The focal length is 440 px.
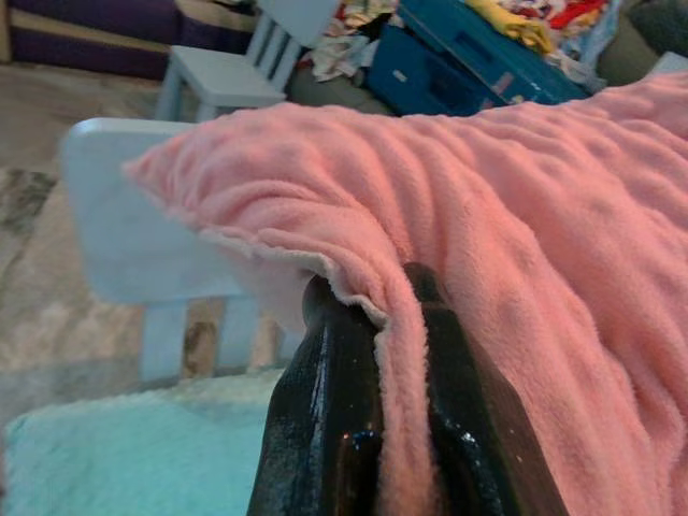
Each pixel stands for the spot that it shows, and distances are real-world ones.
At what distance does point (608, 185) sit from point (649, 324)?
5.1 centimetres

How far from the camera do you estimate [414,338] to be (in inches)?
2.58

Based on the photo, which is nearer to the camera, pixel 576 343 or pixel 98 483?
pixel 576 343

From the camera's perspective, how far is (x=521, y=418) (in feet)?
0.199

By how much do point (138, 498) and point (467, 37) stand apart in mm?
1088

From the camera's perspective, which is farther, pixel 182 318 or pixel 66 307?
pixel 66 307

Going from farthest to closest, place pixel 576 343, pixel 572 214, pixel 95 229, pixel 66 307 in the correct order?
1. pixel 66 307
2. pixel 95 229
3. pixel 572 214
4. pixel 576 343

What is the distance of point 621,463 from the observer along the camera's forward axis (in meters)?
0.085

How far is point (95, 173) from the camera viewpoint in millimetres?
367

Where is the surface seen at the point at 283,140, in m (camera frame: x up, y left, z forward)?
(0.034, 0.019, 0.125)

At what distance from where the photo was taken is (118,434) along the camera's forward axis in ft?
1.478

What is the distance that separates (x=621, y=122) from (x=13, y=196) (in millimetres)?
1303

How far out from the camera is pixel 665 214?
138 mm

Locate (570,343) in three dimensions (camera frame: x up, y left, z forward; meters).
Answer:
(-0.019, -0.050, 0.098)

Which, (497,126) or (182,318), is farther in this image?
(182,318)

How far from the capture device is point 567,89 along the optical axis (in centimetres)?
95.7

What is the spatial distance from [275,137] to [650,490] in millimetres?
123

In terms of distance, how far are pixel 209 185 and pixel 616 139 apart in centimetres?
15.0

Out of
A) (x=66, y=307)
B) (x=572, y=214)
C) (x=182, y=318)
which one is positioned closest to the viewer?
(x=572, y=214)

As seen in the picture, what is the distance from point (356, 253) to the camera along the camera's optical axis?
8.0cm

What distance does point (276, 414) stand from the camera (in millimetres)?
62

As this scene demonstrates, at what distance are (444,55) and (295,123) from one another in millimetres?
1083

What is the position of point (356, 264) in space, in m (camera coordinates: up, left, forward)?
(-0.001, -0.001, 0.075)
